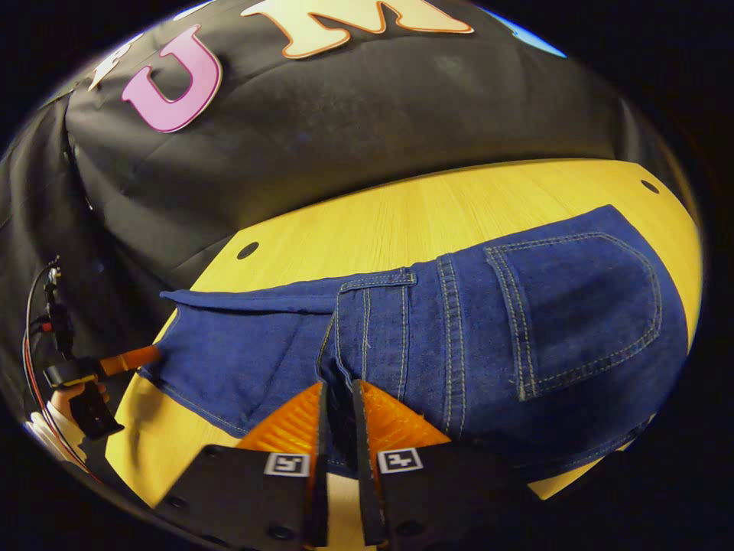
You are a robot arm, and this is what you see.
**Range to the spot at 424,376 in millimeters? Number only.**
132

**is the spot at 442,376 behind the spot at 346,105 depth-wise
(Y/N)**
N

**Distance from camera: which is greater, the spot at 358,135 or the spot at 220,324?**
spot at 358,135

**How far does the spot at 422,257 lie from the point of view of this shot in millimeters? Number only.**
252

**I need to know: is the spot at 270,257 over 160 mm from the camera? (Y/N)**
Y

